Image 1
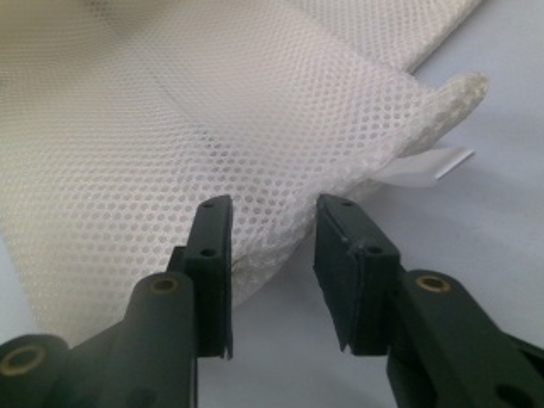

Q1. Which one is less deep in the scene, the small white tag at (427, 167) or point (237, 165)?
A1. small white tag at (427, 167)

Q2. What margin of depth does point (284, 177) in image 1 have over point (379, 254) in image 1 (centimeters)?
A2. 6.8

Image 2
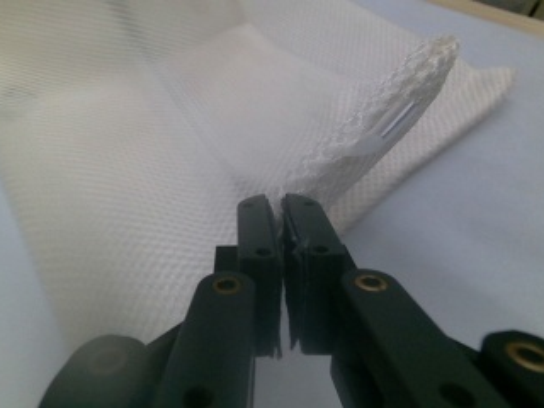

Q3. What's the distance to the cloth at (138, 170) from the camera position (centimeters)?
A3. 19.4

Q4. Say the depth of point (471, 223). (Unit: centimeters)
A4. 18.4

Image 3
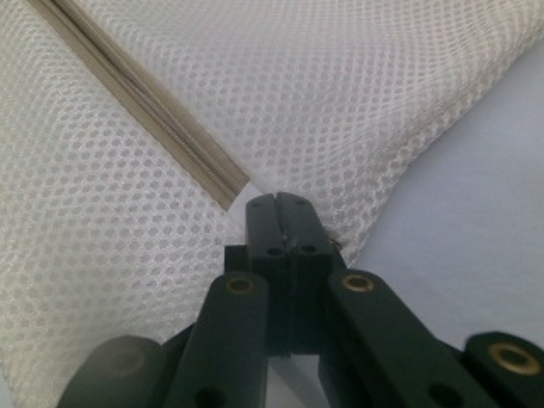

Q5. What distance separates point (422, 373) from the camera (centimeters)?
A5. 5.0

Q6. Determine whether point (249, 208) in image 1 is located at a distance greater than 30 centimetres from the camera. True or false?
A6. False.

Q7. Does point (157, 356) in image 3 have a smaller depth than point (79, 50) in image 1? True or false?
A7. True.

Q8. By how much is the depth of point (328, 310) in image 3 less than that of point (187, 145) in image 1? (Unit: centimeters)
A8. 9.2

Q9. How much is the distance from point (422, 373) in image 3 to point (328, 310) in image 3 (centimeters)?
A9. 2.1

